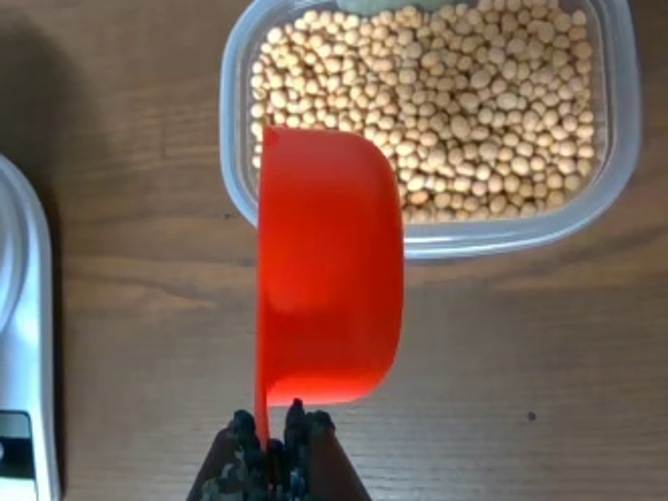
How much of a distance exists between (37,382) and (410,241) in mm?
226

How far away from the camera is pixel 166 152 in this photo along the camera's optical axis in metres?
0.363

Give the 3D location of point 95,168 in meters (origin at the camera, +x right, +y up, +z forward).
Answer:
(-0.141, 0.048, 0.373)

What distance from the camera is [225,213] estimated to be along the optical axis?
35.2 cm

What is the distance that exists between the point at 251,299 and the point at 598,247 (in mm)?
168

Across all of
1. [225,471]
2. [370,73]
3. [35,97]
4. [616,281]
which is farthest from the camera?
[35,97]

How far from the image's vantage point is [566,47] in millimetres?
268

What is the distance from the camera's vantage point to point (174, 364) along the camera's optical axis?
0.352m

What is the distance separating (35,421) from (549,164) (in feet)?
0.953

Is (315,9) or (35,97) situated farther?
(35,97)

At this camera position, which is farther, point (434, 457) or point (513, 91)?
point (434, 457)

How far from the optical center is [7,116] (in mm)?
390

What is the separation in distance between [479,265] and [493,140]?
0.072m

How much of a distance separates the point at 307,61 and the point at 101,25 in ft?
0.547

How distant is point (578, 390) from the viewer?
308 millimetres

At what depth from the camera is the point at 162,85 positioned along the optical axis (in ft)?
1.204

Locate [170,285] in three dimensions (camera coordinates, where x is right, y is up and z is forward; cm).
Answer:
(-9.1, -2.0, 35.6)

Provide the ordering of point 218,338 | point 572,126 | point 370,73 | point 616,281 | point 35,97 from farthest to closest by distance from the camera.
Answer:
1. point 35,97
2. point 218,338
3. point 616,281
4. point 370,73
5. point 572,126

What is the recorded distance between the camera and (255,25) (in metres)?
0.278

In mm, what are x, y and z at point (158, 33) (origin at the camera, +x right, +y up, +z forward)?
(-102, 126, 370)

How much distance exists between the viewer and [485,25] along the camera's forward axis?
0.277 m

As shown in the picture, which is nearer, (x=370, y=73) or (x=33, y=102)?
(x=370, y=73)

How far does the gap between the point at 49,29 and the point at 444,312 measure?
0.956ft
